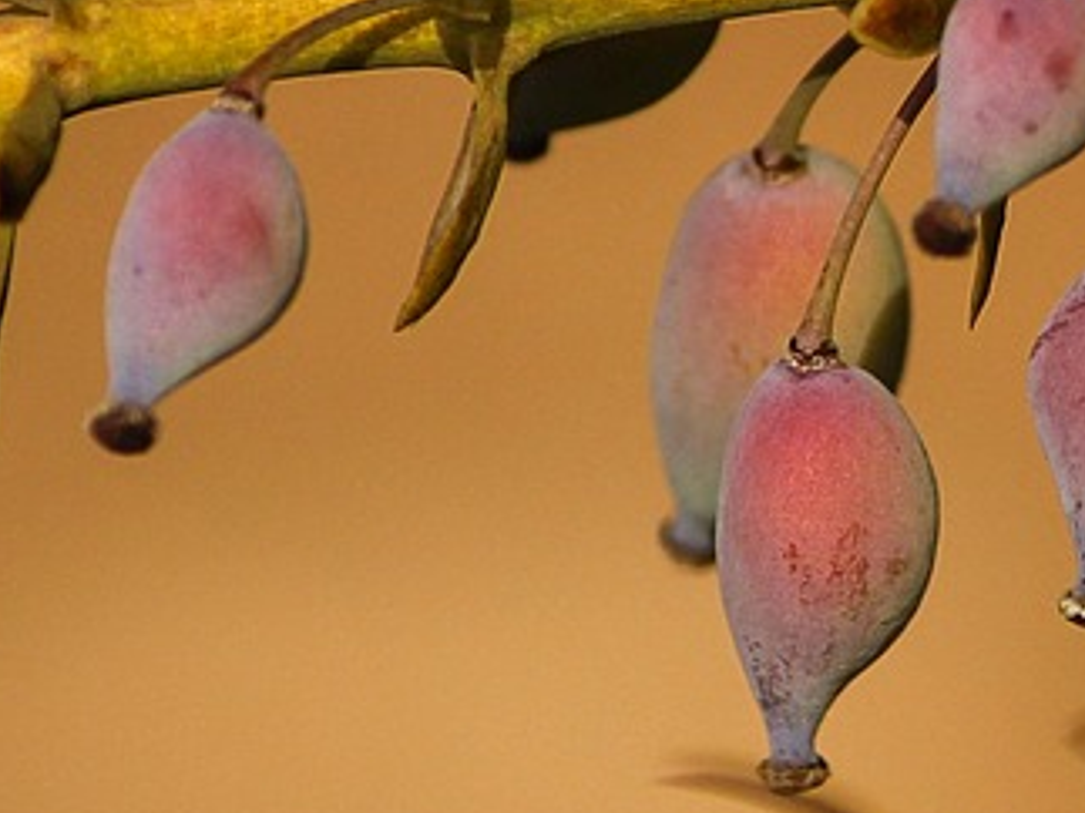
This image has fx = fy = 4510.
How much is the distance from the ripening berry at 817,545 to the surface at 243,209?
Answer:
It comes to 1.6 cm.
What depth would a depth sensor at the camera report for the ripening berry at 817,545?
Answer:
It's roughly 10.4 cm from the lens.
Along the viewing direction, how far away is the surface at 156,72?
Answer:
10.6 cm, roughly.
